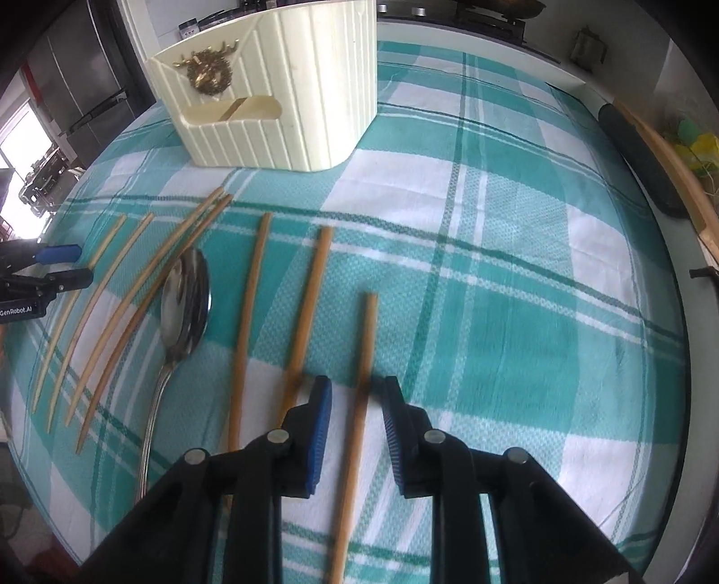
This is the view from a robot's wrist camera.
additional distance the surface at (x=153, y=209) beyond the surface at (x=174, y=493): 14.0 cm.
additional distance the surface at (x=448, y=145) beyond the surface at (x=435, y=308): 5.5 cm.
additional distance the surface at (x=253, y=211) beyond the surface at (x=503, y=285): 3.0 cm.
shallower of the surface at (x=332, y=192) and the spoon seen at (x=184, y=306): The spoon seen at (x=184, y=306).
